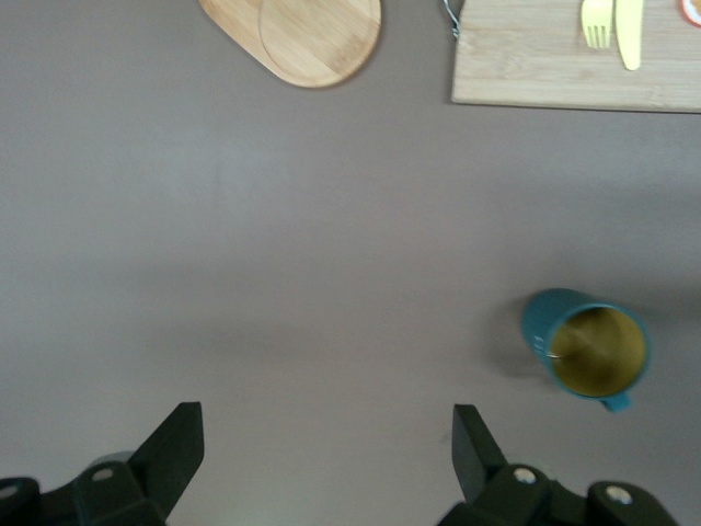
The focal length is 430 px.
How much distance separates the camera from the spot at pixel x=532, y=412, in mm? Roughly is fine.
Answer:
approx. 456 millimetres
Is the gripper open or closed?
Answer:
It's open
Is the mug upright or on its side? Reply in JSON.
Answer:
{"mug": "upright"}
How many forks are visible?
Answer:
There is one fork.
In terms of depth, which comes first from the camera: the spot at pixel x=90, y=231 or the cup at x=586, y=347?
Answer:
the cup at x=586, y=347
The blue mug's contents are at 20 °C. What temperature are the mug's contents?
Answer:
20 °C
